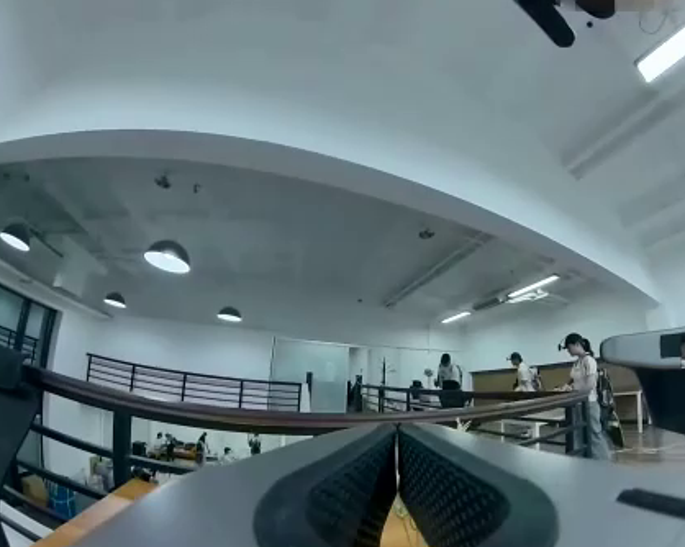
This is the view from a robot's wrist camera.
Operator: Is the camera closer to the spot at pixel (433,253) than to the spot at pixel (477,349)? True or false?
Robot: true
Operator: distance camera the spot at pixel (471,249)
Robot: about 3.38 m
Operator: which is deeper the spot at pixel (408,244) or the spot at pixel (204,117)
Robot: the spot at pixel (408,244)
